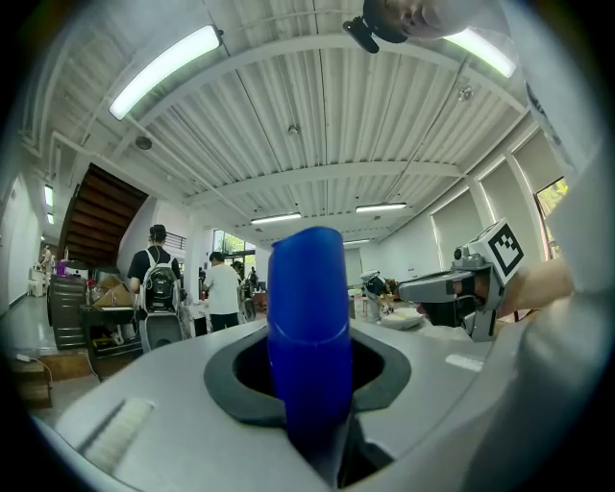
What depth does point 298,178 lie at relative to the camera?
7.091 feet

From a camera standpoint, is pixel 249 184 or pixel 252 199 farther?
pixel 252 199

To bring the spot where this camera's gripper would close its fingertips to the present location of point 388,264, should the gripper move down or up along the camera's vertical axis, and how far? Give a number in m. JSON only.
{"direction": "down", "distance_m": 0.803}

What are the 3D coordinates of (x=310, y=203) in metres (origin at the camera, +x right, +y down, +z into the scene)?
(0.065, -0.991, 3.301)

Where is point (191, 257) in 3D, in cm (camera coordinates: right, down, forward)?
(-233.3, 23.1, 244.7)

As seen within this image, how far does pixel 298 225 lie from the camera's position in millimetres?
4576

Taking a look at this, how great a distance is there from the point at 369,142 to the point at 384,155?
1.337ft

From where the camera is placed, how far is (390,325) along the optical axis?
2333 millimetres

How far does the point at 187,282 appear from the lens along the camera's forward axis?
7.727 ft

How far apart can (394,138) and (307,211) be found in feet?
8.417

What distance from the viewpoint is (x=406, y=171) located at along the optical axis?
6.524 feet

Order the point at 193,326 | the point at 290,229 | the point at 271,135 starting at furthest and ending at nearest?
the point at 290,229
the point at 193,326
the point at 271,135

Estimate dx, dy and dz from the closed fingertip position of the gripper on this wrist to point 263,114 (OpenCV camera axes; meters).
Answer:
(-0.490, -1.482, 1.113)

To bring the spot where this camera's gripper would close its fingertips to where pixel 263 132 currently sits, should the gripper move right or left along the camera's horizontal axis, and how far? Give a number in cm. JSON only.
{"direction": "left", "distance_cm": 54.0}

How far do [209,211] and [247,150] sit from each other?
6.959 ft

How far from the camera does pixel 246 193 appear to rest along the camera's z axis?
266.5 cm

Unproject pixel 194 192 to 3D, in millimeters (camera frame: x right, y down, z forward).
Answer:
(-2224, -1040, 2322)

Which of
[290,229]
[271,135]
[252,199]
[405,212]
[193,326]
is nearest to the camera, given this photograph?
[271,135]

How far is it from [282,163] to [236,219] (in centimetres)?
241.5

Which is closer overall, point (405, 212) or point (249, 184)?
point (249, 184)

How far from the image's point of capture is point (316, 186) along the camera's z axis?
268.9cm

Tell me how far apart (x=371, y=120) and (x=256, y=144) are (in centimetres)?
147.5

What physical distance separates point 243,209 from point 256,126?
2242mm

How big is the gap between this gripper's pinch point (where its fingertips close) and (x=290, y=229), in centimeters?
490.3

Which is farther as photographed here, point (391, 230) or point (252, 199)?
point (391, 230)

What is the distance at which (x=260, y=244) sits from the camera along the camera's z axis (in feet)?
18.999

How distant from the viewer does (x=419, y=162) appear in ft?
6.392
